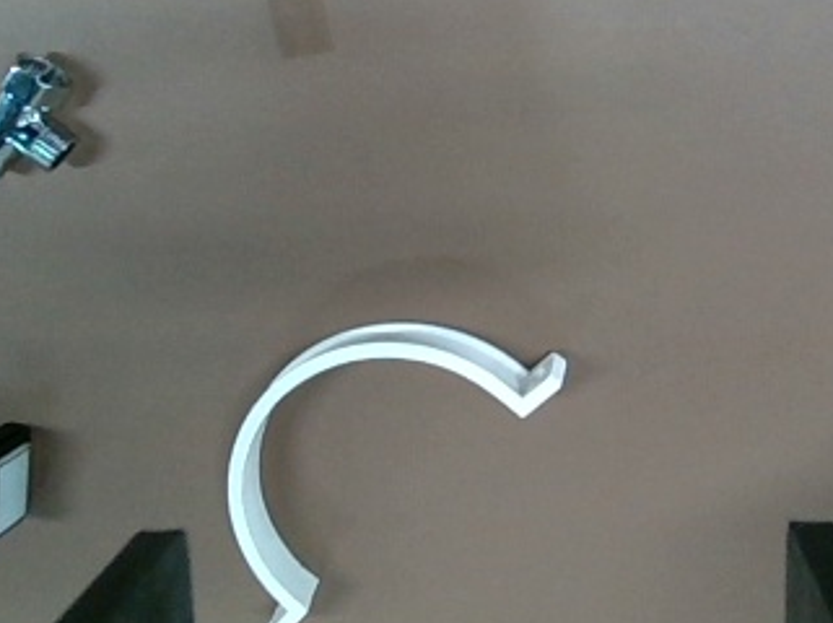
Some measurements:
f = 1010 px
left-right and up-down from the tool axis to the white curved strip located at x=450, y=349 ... 4 cm left and 5 cm down.
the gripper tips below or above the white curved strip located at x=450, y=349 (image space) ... Below.
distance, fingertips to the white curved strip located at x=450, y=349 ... 30 cm.
